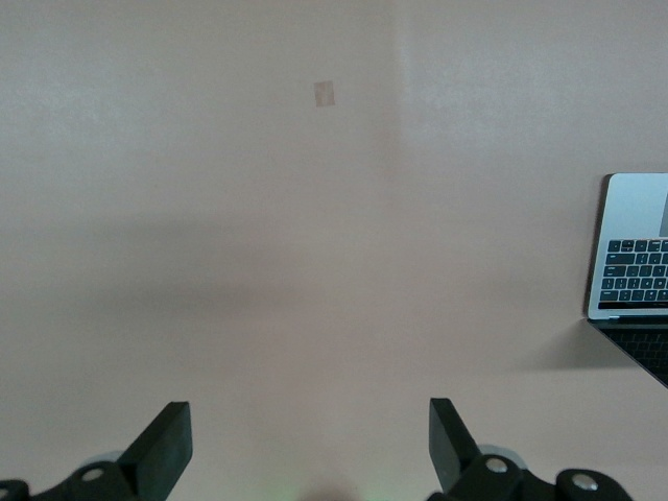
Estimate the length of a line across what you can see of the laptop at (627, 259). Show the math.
Physical size: about 23.8 cm
Edge pixels: (627, 173), (627, 353)
Apparent size = 353 - 173 = 180 px
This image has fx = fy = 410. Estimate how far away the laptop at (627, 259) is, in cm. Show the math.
Distance = focal length * physical size / apparent size = 410 * 23.8 / 180 = 54.2 cm
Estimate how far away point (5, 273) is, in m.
0.56
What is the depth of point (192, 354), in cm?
59.6
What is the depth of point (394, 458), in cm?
64.5
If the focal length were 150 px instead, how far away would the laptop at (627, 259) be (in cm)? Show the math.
Distance = focal length * physical size / apparent size = 150 * 23.8 / 180 = 19.8 cm
